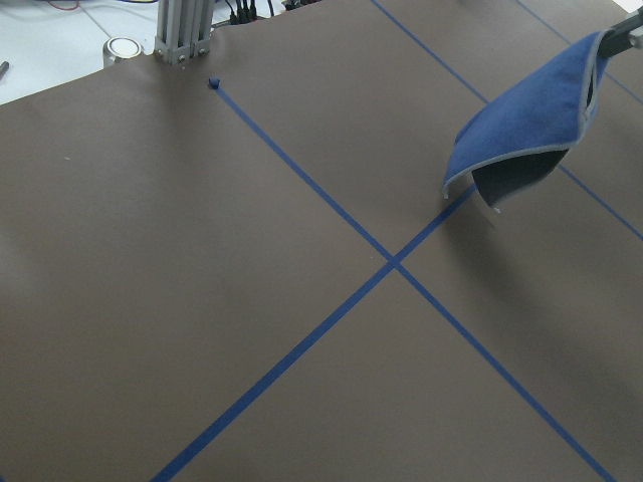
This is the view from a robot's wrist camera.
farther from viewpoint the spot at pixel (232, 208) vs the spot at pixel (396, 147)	The spot at pixel (396, 147)
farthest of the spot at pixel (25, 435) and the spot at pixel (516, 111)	The spot at pixel (516, 111)
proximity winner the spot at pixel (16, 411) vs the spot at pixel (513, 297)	The spot at pixel (16, 411)
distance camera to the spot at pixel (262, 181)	54.8 cm
